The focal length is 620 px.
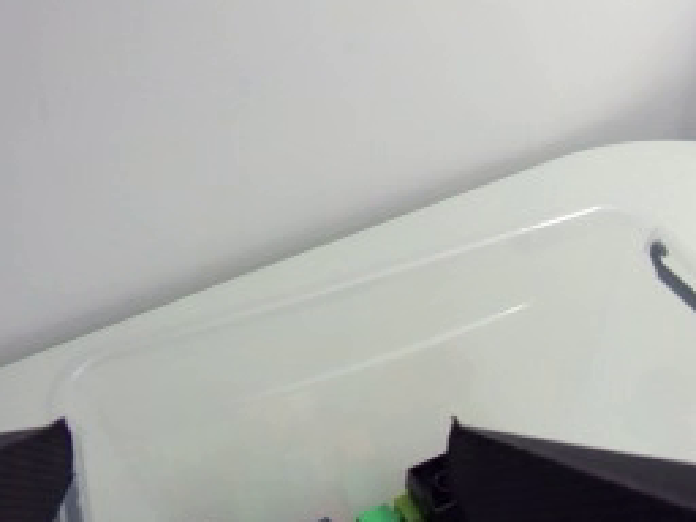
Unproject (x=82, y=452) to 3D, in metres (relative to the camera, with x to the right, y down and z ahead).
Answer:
(-0.090, 0.066, 0.190)

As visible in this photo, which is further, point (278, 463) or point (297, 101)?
point (297, 101)

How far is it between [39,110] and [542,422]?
1.260 feet

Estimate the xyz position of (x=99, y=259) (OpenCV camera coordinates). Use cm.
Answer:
(-19.7, -0.2, 46.2)

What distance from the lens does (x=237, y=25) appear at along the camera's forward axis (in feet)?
1.398

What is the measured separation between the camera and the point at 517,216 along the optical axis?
0.604m

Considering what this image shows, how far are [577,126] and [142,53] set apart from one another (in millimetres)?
543

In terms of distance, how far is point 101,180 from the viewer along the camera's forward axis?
0.429 meters

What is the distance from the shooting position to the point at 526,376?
319 mm

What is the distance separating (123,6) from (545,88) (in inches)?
18.40

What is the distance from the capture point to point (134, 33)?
386 millimetres

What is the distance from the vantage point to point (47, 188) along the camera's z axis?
40.7 centimetres

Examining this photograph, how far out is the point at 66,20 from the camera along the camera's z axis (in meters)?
0.353

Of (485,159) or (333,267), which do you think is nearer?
(333,267)

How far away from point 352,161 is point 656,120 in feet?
1.838

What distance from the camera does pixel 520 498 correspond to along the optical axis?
0.266ft

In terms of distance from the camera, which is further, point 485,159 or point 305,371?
point 485,159

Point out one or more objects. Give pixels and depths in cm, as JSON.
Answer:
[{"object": "container", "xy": [232, 420], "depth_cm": 25.1}]
